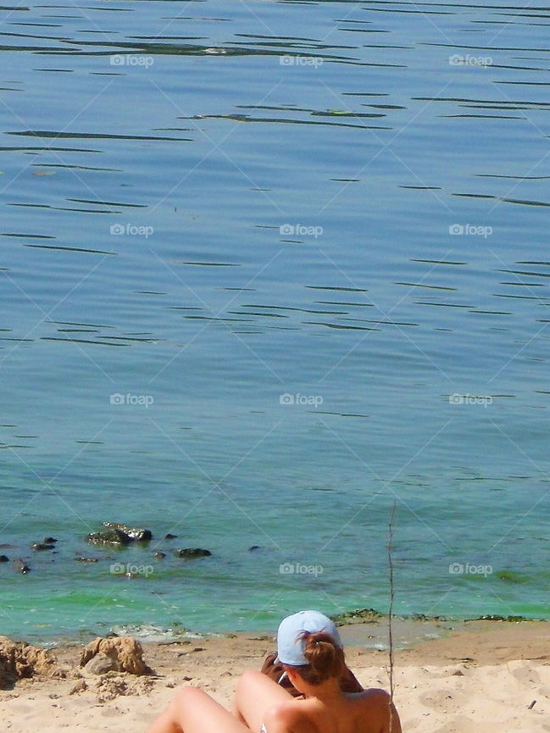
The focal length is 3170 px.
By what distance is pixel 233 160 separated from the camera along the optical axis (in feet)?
121

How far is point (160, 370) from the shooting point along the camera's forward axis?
83.6 feet

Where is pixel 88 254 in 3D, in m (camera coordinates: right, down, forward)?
(-1.84, -1.10, 31.27)

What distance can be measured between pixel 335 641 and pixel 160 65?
32709mm

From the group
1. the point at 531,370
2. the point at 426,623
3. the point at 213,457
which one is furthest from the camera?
the point at 531,370

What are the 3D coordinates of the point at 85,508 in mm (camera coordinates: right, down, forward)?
(-1213, 910, 20259)

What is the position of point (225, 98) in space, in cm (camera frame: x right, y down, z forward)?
(-64, -346, 4092)

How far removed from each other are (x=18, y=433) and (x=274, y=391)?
9.59ft

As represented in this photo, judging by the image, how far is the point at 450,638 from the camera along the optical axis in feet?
56.3

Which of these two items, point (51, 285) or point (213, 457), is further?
point (51, 285)

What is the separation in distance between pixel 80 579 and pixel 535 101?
24814 mm

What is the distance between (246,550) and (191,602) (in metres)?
1.47

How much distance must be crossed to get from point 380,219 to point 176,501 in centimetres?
1324

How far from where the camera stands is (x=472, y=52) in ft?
148

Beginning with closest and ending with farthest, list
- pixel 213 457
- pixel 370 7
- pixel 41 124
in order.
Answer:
pixel 213 457
pixel 41 124
pixel 370 7

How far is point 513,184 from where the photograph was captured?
119 feet

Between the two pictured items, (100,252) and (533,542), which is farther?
(100,252)

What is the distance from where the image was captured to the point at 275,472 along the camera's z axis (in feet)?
70.9

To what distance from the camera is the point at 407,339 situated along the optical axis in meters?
27.5

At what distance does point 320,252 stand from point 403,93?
1118 centimetres

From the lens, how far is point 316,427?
23377 mm

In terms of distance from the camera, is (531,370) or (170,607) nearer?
(170,607)

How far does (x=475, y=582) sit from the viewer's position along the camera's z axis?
62.0 feet
